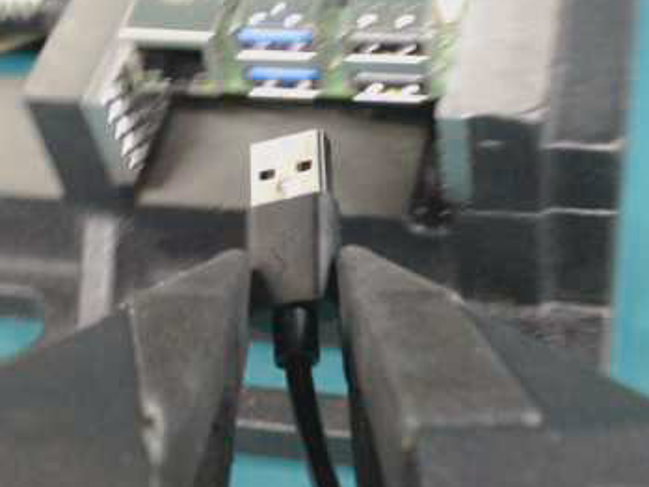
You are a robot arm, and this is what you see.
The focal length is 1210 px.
Along the camera's viewing axis, the point at (x=6, y=168) is 24cm out.
From the viewpoint of this photo, the point at (x=168, y=158) is 23cm away.
The z-distance from the camera to the point at (x=642, y=471) is 8cm.
By my estimate, the point at (x=138, y=125) is 22cm from the camera.
Taking depth into account, the point at (x=134, y=105) and the point at (x=39, y=473) are 14cm apart.
In camera coordinates, the point at (x=39, y=473) has a depth of 8cm.
